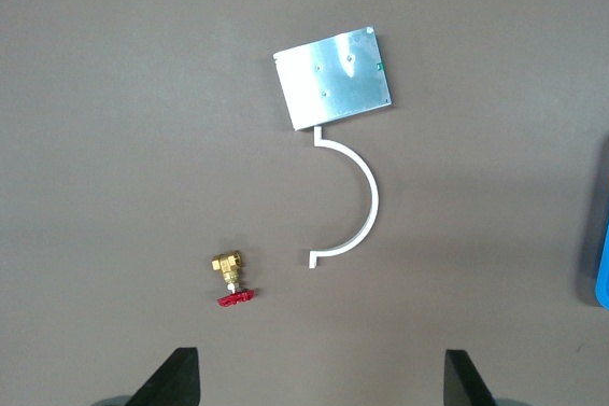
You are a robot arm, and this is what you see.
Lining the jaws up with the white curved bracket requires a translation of 29 millimetres left and 126 millimetres up.
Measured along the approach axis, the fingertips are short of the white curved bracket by 405 millimetres.
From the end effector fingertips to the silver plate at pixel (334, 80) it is 431 millimetres.
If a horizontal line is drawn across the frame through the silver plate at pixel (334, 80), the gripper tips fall below it.
